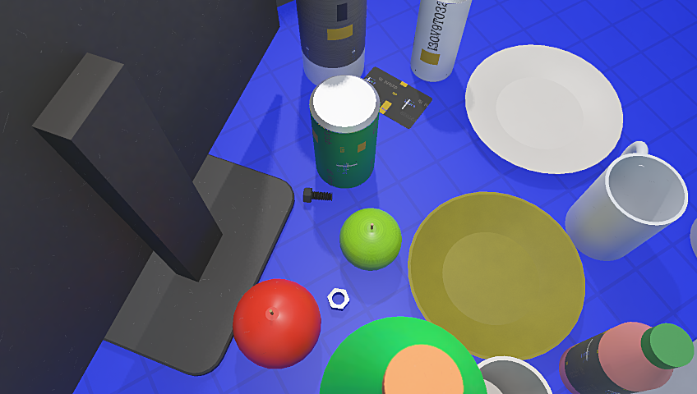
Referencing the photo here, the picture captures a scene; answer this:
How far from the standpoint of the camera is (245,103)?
2.078 feet

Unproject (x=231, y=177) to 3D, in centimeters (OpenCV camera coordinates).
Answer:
(-12.9, -2.1, 57.9)

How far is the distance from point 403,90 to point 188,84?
11.33 inches

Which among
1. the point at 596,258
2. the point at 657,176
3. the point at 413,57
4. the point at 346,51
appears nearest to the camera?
the point at 657,176

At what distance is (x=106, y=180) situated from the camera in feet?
1.073

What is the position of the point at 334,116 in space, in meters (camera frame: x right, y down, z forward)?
(-0.013, -0.074, 0.480)

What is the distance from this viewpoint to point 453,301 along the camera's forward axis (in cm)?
52.6

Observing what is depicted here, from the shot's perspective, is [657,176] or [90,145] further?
[657,176]

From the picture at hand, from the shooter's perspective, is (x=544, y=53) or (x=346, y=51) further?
(x=544, y=53)

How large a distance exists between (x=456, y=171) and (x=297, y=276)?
8.36 inches

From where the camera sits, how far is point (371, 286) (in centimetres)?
53.6

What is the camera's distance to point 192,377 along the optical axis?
49.8 cm

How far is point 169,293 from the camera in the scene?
52.3cm

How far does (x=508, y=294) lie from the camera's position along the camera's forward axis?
52.9 cm

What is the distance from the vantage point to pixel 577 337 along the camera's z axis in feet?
1.689

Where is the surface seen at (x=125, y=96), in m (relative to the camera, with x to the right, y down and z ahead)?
(-0.134, -0.061, 0.317)

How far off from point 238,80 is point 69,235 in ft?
0.785

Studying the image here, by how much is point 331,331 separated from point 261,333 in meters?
0.093

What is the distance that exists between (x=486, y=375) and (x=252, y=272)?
24.4 cm

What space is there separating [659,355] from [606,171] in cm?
18.0

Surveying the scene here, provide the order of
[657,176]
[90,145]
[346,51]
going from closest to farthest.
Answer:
[90,145]
[657,176]
[346,51]

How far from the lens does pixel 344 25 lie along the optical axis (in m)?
0.549
